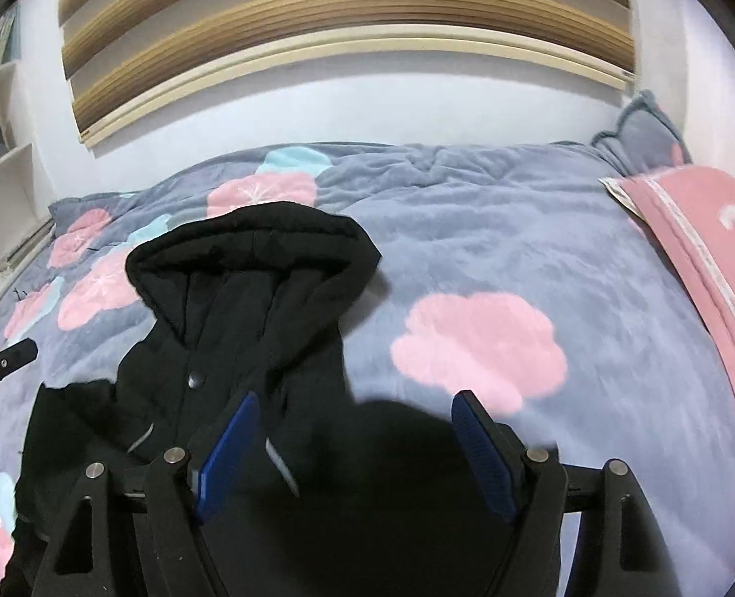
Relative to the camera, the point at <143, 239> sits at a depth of 46.2 cm.
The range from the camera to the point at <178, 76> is 42.9 cm.
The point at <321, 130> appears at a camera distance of 58.1 cm.
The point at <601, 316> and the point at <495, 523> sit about 24.1 cm from each other.
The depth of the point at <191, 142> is 57.5 cm.
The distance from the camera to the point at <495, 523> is 13.6 cm.
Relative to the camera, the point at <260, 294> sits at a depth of 29.0 cm.
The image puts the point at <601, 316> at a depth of 25.8 cm.
